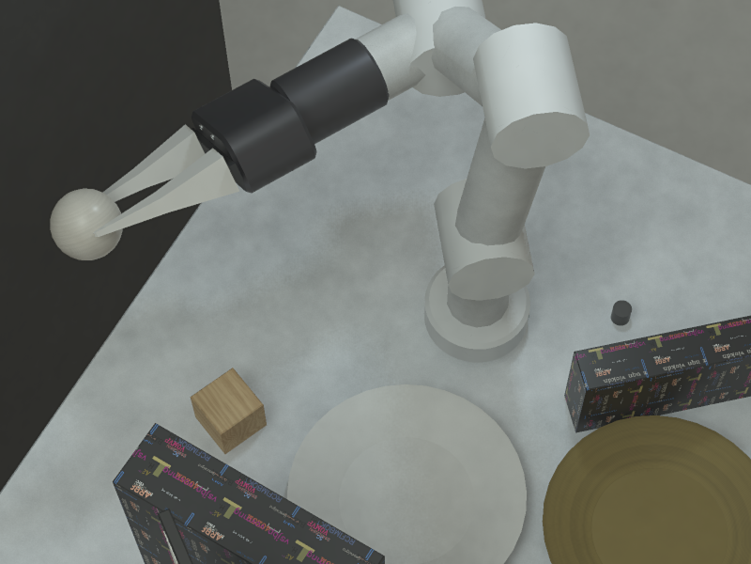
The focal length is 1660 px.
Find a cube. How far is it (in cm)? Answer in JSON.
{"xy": [228, 411], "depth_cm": 145.3}
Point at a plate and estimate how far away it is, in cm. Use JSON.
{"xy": [414, 477], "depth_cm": 146.8}
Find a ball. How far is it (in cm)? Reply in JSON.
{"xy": [83, 223], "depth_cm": 128.4}
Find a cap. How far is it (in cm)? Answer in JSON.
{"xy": [620, 313], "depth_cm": 152.8}
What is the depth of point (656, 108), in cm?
251.7
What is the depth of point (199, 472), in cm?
117.1
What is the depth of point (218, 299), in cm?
155.9
